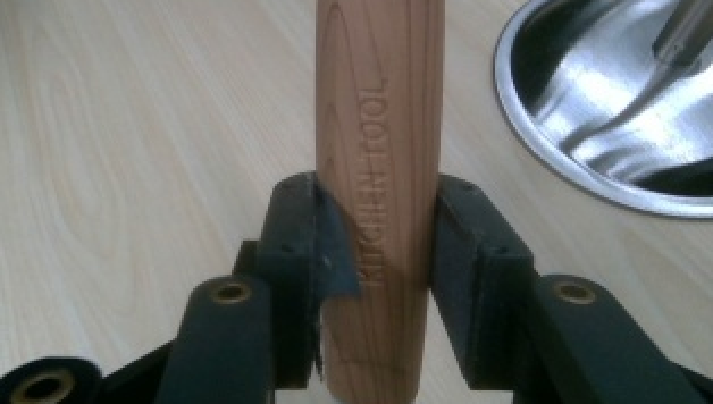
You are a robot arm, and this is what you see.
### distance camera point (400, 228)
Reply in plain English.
Point (400, 228) is at a depth of 0.090 metres.

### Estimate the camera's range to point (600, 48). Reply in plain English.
Point (600, 48) sits 0.241 metres from the camera.

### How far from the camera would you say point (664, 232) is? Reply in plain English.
Relative to the camera, point (664, 232) sits at a depth of 0.205 metres.

